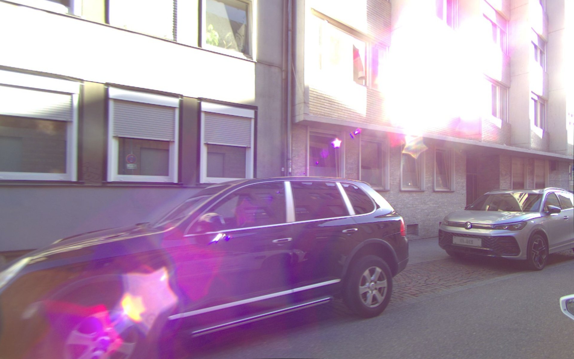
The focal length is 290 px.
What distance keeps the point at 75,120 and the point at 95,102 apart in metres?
0.43

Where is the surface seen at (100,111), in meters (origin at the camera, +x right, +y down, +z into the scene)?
(-3.25, -1.16, 5.07)

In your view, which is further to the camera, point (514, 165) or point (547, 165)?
point (547, 165)

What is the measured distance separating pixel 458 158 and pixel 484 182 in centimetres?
295

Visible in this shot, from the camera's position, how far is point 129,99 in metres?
5.32

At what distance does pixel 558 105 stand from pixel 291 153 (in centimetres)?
1476

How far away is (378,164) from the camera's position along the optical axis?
29.9ft

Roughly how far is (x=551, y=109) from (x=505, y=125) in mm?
4148

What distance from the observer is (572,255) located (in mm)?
7036

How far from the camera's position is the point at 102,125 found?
16.6 ft

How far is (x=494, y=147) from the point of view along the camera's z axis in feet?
37.2

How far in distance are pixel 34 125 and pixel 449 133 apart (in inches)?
515

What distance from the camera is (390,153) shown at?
8.98m

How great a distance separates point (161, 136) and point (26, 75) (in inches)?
82.9

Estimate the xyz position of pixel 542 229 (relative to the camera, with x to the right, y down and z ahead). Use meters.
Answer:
(5.28, 0.95, 6.14)

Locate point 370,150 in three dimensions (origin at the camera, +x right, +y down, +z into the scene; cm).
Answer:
(252, -94, 913)

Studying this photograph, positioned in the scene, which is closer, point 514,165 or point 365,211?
point 365,211

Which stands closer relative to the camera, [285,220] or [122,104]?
[285,220]

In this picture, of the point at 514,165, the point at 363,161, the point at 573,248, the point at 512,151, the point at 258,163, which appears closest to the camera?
the point at 258,163

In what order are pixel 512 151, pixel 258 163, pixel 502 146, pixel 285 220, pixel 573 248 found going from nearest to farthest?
1. pixel 285 220
2. pixel 258 163
3. pixel 573 248
4. pixel 502 146
5. pixel 512 151

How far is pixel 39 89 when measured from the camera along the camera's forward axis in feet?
15.4

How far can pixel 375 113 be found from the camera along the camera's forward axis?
8558 millimetres

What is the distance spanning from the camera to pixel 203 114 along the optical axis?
599 cm
